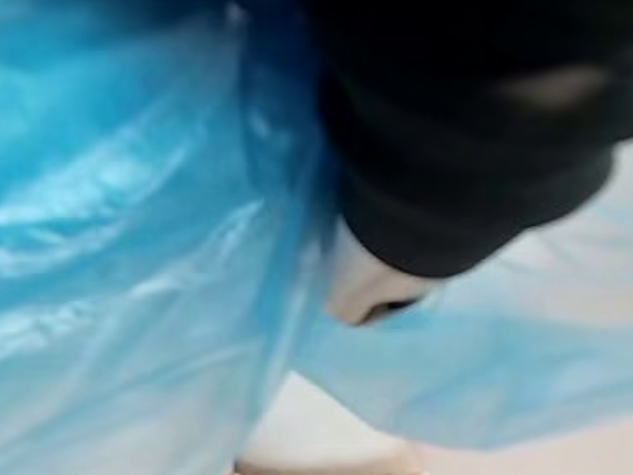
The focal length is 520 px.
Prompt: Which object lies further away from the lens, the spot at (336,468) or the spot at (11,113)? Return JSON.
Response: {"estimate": "spot at (336,468)"}

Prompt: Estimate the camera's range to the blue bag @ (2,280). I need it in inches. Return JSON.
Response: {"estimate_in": 3.8}

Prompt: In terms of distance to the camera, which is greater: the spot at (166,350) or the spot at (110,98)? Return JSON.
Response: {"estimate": "spot at (166,350)"}

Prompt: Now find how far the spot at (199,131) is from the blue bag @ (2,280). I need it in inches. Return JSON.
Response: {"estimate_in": 1.9}

